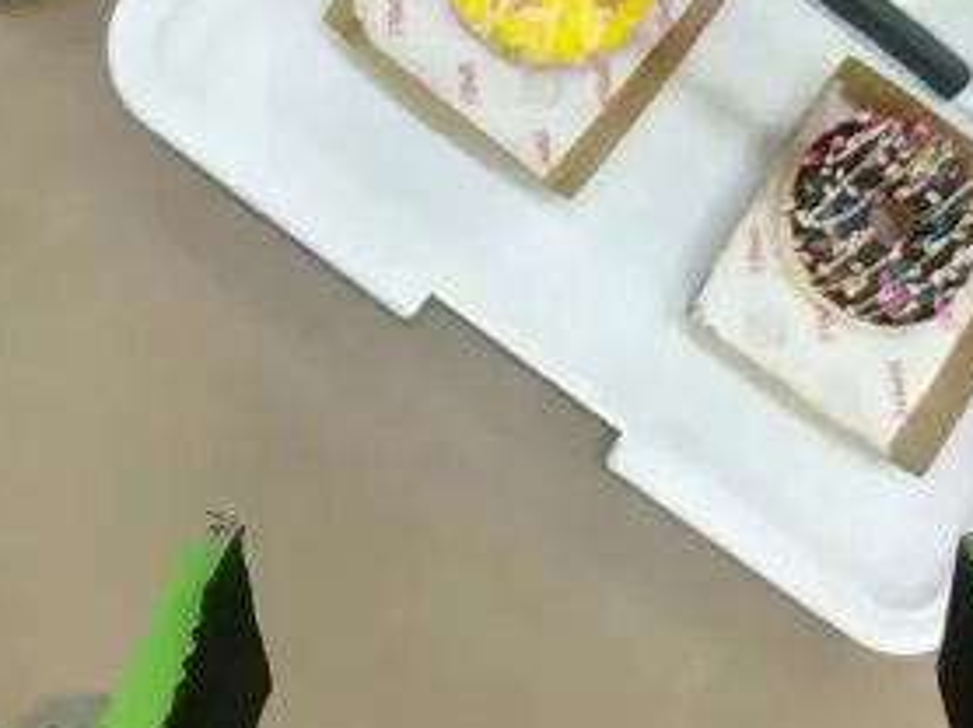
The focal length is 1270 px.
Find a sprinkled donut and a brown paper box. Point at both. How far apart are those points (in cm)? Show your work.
Sprinkled donut: pixel (880, 197), depth ≈ 54.0 cm
Brown paper box: pixel (600, 134), depth ≈ 55.3 cm
Difference in the image plane ≈ 12.4 cm
Depth difference = 55.3 - 54.0 = 1.3 cm
Total distance = sqrt(difference in the image plane^2 + depth difference^2) = sqrt(12.4^2 + 1.3^2) = 12.5 cm
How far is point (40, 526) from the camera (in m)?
0.50
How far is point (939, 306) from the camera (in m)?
0.55
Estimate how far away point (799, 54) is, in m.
0.58
